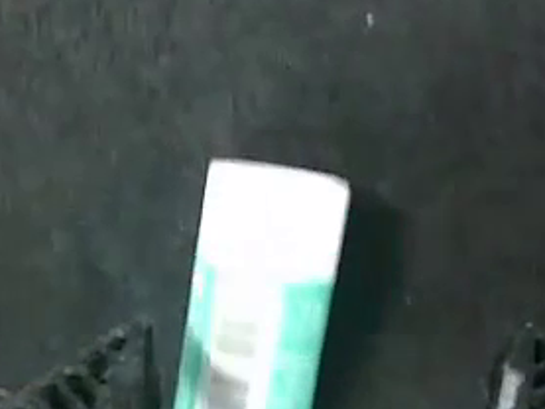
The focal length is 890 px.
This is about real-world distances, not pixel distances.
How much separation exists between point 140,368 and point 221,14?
0.178 feet

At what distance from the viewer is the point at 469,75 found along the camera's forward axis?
0.13 meters

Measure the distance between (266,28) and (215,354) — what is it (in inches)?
1.93

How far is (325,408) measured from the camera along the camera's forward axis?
139mm

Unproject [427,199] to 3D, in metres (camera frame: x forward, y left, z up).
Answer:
(0.133, -0.023, 0.001)

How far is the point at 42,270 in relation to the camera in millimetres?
144

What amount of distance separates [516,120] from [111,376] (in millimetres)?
67

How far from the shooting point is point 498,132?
131 millimetres

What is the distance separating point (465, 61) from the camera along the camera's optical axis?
13.1 cm

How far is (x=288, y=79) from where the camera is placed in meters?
0.14

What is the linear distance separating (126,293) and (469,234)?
0.177ft

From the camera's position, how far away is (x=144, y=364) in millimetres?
124

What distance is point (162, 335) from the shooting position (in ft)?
0.47

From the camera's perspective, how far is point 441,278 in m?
0.13

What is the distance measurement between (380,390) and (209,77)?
0.06 m

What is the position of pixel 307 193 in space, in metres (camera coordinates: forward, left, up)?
(0.125, -0.005, 0.001)

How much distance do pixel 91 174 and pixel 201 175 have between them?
0.02 m

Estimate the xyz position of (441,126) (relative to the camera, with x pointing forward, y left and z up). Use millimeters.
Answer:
(132, -25, 11)
